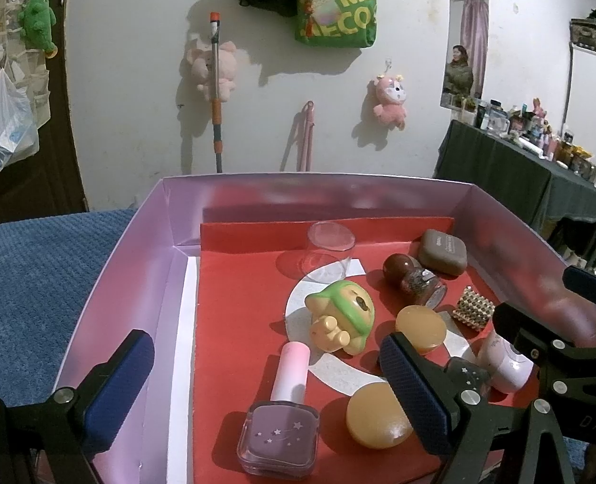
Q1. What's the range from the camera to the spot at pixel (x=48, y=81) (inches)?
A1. 25.3 in

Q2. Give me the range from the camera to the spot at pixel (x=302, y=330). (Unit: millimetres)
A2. 187 mm

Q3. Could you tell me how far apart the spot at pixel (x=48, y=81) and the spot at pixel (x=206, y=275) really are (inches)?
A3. 43.6 in

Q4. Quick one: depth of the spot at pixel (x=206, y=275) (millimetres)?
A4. 220 mm

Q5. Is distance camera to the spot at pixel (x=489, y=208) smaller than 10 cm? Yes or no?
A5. no

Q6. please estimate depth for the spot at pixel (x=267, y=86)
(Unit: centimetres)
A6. 107.5 cm

